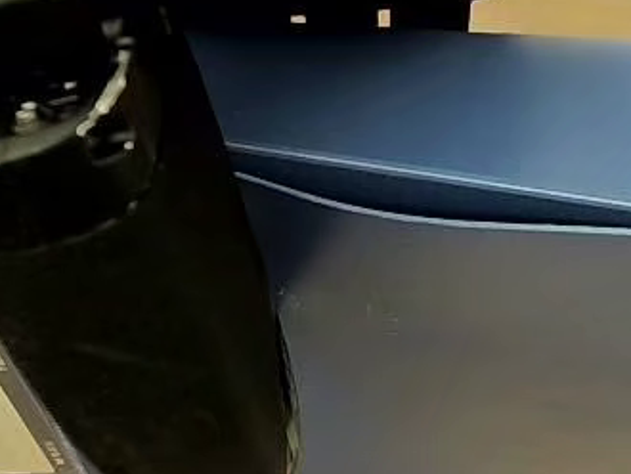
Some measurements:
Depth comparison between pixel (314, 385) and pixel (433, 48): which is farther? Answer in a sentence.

Of the two, pixel (314, 385) and pixel (433, 48), the farther is pixel (314, 385).

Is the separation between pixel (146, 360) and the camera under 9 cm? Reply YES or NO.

YES

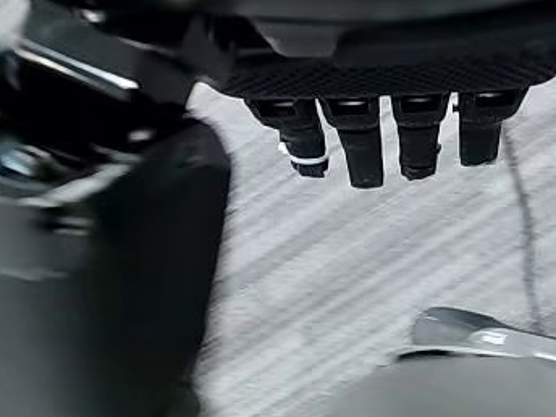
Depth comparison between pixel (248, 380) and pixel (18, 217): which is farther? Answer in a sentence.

Of the two, pixel (248, 380) and pixel (18, 217), the farther is pixel (248, 380).

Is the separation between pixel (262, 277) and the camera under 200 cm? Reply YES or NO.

YES

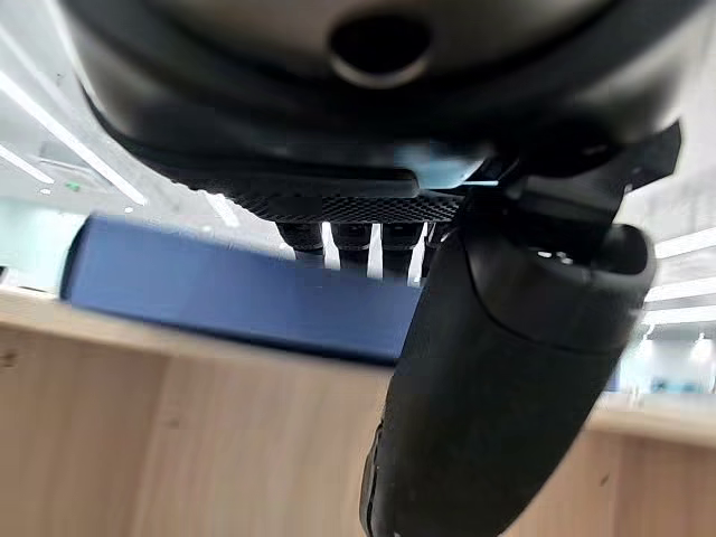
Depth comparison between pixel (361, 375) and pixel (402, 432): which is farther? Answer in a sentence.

Of the two, pixel (361, 375) and pixel (402, 432), the farther is pixel (361, 375).

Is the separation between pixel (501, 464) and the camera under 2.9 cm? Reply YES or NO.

NO

